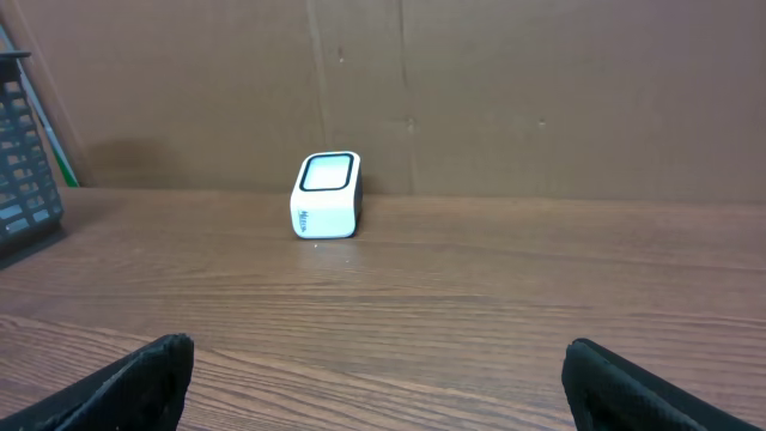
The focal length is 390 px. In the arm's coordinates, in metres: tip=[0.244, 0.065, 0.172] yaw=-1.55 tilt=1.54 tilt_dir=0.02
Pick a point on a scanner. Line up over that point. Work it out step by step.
Scanner: pixel (328, 195)
Spot straight below the gripper: below the image
Offset right in the image ≈ -0.083 m
Offset up in the image ≈ 0.412 m
Image right, in the arm's axes = (cos(yaw), sin(yaw)) = (cos(-1.55), sin(-1.55)) = (0.021, -1.000)
Image up, in the arm's axes = (-sin(yaw), cos(yaw)) = (1.000, 0.021)
Move = offset right × image right + offset up × image up = -0.083 × (0.021, -1.000) + 0.412 × (1.000, 0.021) = (0.410, 0.092) m
New position = tip + move = (0.244, 0.065) + (0.410, 0.092) = (0.654, 0.157) m
Distance to move = √(0.410² + 0.092²) = 0.420 m
Lined up before the move (within 0.02 m)? 0.420 ≥ 0.02, so no
